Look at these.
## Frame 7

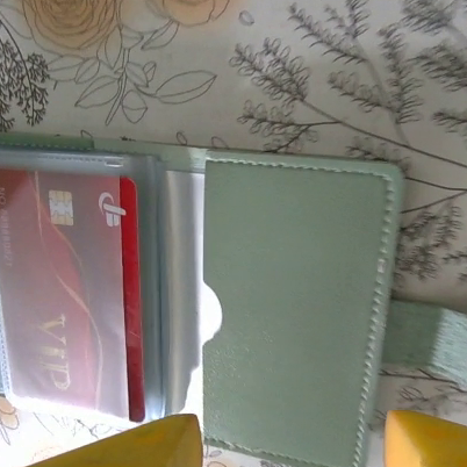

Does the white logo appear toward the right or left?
Left
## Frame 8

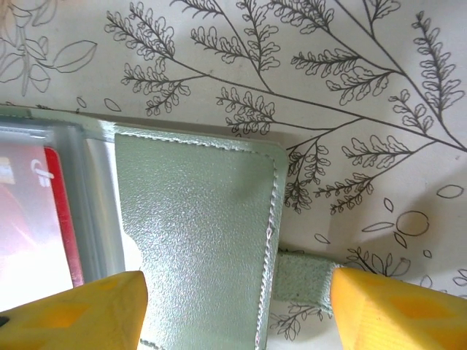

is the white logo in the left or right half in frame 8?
Left
